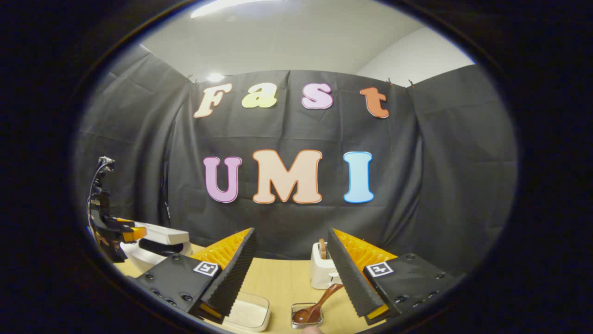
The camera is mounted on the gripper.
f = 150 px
[request] camera to pixel column 278, row 141 distance pls
Reply in plain English.
[reply] Maybe 32.8 inches.
[request] Estimate depth: pixel column 400, row 80. Reply in plain English.
[reply] The depth is 39.5 inches.
[request] Is it more than 2 inches from the camera to pixel column 230, row 252? Write 1 for yes and 0 for no.
[reply] 1
[request] What's the 3D distance pixel column 400, row 80 to pixel column 274, row 266? Reply in plain English.
[reply] Around 82.6 inches.
[request] the depth at pixel column 395, row 232? Reply in plain English.
[reply] It's roughly 27.8 inches from the lens.
